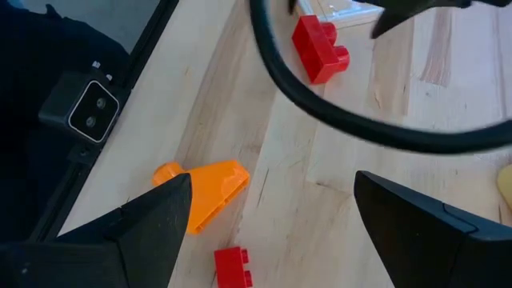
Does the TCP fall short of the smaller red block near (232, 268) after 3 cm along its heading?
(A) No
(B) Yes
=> B
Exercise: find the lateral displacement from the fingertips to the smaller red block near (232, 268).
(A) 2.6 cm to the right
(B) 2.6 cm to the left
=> B
